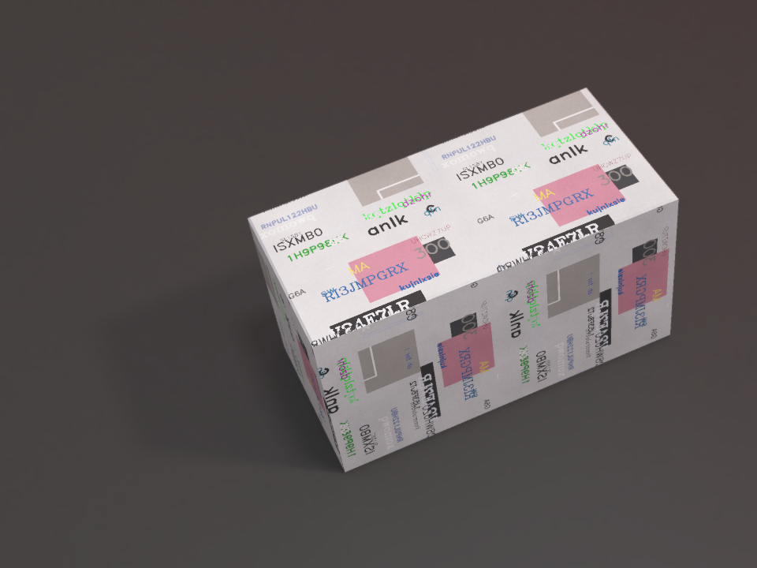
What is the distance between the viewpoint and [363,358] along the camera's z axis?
1.428 ft

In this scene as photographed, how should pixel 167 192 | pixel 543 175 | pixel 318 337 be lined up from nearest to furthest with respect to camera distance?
1. pixel 318 337
2. pixel 543 175
3. pixel 167 192

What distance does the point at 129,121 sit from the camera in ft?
2.003

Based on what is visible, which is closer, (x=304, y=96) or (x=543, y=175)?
(x=543, y=175)

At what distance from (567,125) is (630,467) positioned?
0.119 meters

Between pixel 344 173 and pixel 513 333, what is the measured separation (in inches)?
5.67

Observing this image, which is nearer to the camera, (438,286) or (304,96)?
(438,286)

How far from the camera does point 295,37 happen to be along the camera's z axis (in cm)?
63.5

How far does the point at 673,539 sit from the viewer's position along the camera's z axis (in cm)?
44.3

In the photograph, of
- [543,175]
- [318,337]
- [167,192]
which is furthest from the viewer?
[167,192]

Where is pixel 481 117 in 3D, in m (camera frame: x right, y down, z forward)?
(0.044, -0.071, 0.584)

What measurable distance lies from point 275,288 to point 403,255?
0.159ft

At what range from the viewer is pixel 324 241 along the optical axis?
44.9 cm

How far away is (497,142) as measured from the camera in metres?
0.469

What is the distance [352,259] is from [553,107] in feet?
0.309

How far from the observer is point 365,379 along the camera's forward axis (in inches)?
17.45

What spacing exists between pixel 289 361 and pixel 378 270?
8.7cm

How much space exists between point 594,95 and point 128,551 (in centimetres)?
27.4

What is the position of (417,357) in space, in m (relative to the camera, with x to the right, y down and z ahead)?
(0.013, 0.024, 0.446)

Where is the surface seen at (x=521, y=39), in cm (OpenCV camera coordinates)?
(6.4, -11.0, 61.4)

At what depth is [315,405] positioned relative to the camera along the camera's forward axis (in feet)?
1.598

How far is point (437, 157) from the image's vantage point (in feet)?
1.534

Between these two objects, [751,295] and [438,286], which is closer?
[438,286]
